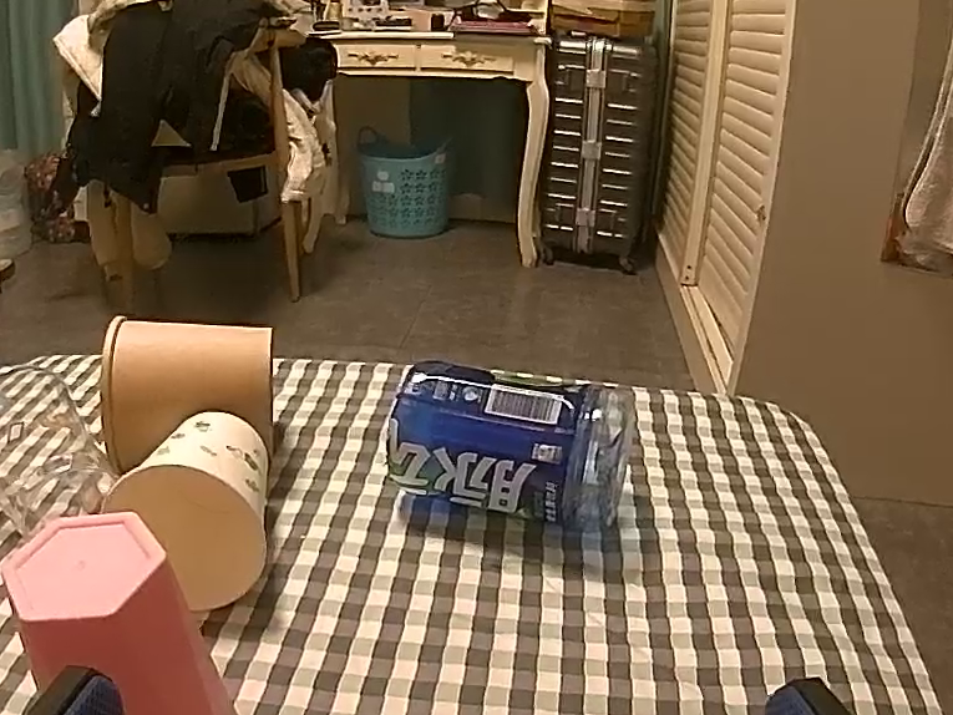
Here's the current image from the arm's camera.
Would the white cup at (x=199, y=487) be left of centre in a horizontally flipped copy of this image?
No.

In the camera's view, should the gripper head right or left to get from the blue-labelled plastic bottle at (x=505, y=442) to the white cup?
Left.

